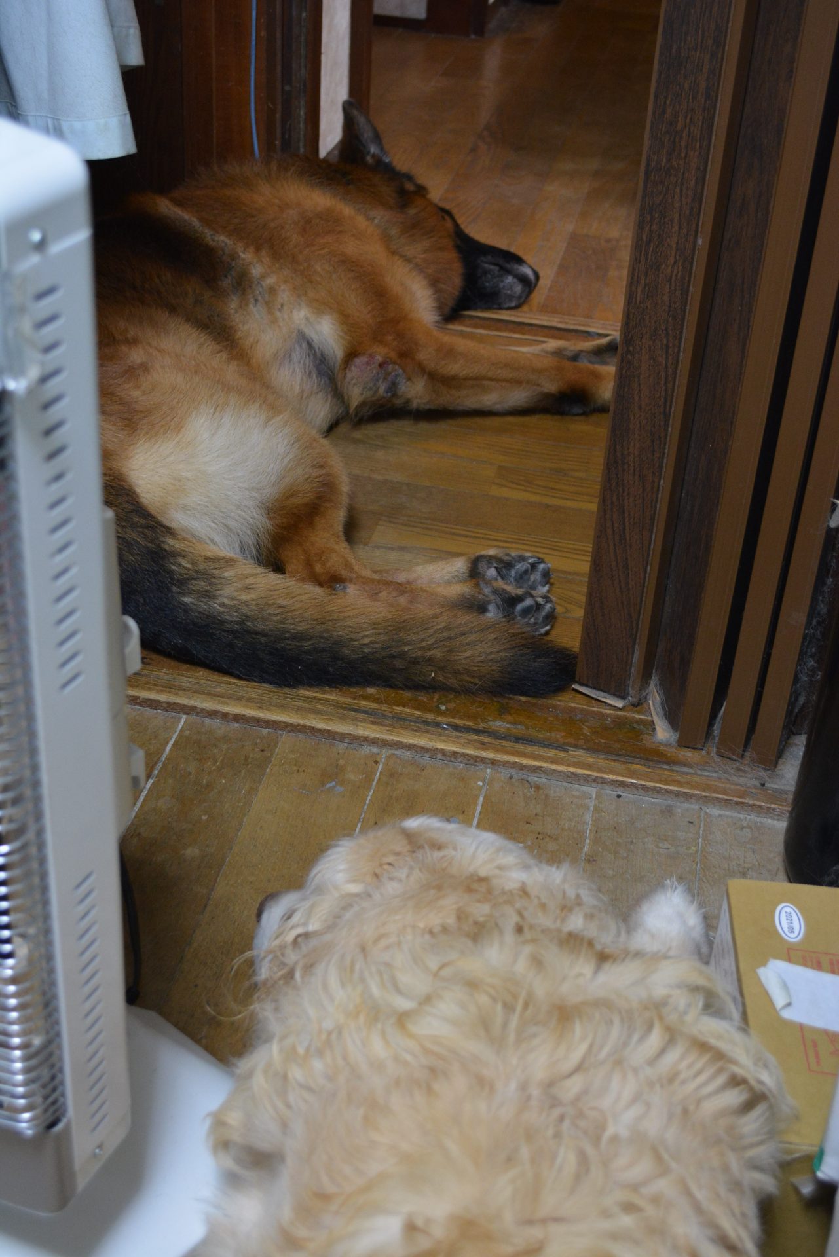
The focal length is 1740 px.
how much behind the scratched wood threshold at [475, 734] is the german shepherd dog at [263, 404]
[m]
0.29 m
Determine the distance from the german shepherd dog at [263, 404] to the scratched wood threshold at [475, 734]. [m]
0.49 m
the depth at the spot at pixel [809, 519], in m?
1.40 m
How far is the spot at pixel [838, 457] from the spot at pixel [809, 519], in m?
0.06 m
